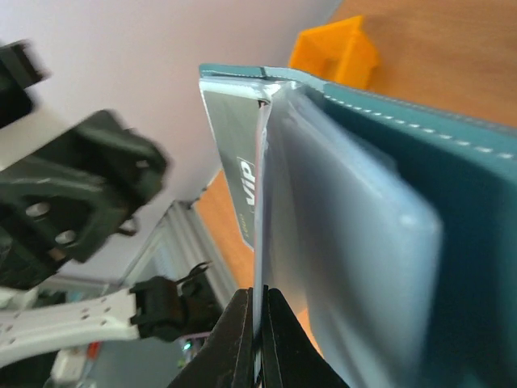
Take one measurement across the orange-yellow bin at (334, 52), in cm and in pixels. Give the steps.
True size ≈ 13.7 cm
Opposite edges: (300, 33), (378, 59)
Apparent size = √((378 − 300)² + (59 − 33)²) = 82 px
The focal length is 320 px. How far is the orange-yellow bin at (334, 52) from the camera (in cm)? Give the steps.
Distance from the camera = focal length × true size ÷ apparent size = 320 × 13.7 ÷ 82 = 53.5 cm
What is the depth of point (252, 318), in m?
0.073
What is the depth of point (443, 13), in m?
0.453
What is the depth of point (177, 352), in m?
0.605
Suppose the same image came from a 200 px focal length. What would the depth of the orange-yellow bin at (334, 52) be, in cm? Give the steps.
Distance from the camera = focal length × true size ÷ apparent size = 200 × 13.7 ÷ 82 = 33.4 cm
